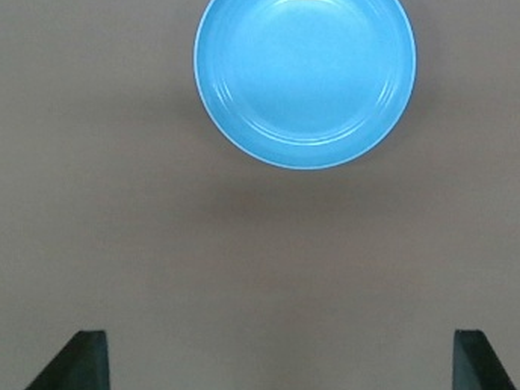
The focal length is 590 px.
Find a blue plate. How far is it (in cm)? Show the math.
Position in the image: (306, 46)
Opposite edges: (195, 59), (414, 59)
Span in pixels = 414 - 195 = 219 px
Actual span ~ 19.6 cm
Depth = focal length * actual span / span in pixels = 590 * 19.6 / 219 = 52.8 cm
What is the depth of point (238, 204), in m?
0.581
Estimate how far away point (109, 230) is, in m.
0.585
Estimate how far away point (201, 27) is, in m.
0.512
